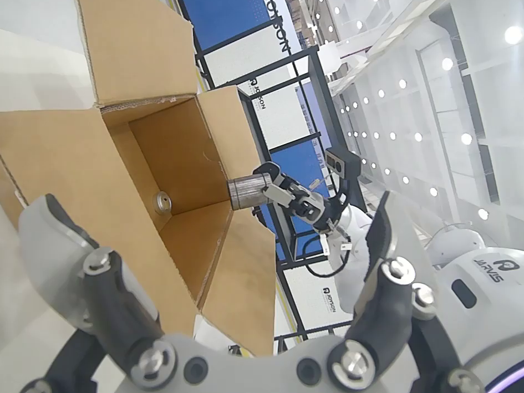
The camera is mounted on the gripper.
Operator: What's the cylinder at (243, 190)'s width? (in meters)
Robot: 0.060
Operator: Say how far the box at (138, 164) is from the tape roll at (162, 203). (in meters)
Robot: 0.091
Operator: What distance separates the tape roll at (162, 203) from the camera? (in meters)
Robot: 0.550
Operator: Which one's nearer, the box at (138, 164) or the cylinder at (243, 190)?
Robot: cylinder
